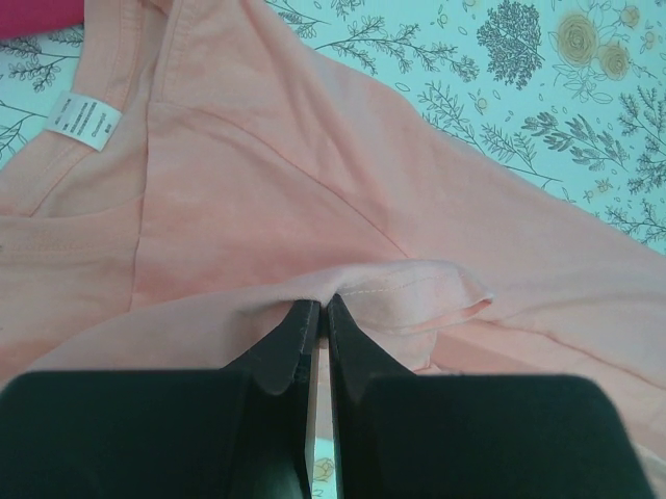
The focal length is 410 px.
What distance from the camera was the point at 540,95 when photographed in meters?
0.308

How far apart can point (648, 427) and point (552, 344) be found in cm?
14.4

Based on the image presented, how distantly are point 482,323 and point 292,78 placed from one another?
0.222 meters

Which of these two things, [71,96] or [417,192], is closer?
[71,96]

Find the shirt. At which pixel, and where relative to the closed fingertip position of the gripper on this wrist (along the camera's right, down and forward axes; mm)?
[271, 176], offset (-33, -67, 109)

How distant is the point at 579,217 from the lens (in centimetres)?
32.7

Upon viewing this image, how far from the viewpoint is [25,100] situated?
0.220m

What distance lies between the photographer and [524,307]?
1.045ft

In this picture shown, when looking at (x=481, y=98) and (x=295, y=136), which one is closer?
(x=295, y=136)

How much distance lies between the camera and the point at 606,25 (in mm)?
319

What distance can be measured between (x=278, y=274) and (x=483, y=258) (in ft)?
0.508

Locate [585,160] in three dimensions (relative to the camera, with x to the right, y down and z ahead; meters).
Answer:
(0.209, -0.074, 0.324)

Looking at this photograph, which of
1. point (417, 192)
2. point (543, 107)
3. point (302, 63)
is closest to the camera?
point (302, 63)

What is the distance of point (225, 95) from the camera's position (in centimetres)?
24.6

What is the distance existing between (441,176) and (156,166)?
189 millimetres

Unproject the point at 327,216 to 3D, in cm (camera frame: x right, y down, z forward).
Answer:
(0.2, -2.4, 27.0)

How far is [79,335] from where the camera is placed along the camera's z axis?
21.5 cm

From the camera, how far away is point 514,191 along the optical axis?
1.010 ft
